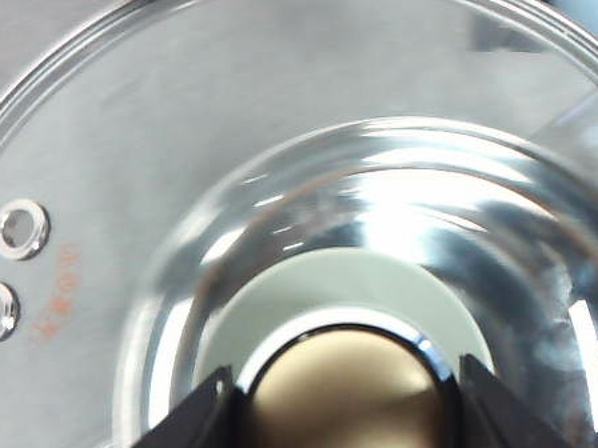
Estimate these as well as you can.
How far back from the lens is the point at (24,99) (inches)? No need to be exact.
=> It's roughly 7 in from the lens.
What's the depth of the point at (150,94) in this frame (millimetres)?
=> Maybe 184 mm.
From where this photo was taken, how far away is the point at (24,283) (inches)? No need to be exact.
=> Looks like 7 in.
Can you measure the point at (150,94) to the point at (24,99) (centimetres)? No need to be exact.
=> Somewhere around 3 cm.
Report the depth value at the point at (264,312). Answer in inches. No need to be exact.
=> Maybe 5 in.
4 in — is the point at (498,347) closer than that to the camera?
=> Nope.
